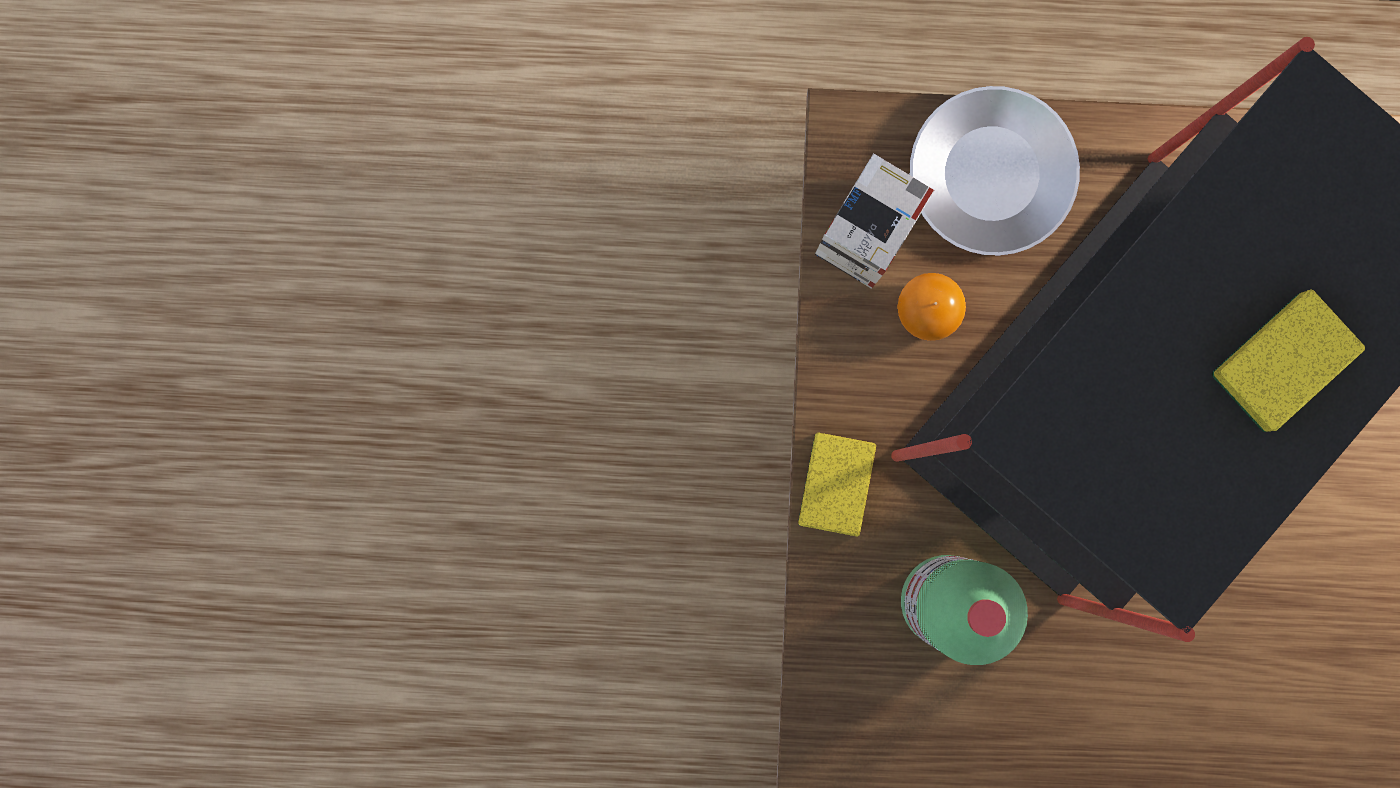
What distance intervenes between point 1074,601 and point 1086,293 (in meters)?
0.325

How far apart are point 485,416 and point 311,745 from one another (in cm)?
45.8

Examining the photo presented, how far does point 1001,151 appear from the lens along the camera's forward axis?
7.203 feet

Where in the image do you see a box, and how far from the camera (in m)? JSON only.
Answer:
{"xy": [874, 221], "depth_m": 2.028}

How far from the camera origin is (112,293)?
2.840 m

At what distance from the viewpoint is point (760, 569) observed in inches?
111.21

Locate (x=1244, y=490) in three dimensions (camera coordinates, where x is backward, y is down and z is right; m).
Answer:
(-1.628, 0.069, 0.388)

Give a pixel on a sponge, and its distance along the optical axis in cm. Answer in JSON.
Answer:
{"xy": [1288, 361], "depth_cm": 160.1}

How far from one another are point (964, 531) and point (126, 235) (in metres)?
1.216

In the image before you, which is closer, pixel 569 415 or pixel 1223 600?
pixel 1223 600

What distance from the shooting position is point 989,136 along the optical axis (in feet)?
7.205

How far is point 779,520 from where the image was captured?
111.32 inches

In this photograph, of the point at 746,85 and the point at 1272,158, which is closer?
the point at 1272,158

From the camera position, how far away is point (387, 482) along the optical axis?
2.830m

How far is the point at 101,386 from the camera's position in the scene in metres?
2.835

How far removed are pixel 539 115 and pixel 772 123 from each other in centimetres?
29.1

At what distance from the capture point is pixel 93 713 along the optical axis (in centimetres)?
281.7

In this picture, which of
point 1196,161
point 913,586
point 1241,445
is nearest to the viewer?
point 1241,445

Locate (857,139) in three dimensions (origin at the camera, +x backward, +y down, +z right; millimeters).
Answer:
(-2200, -245, 152)
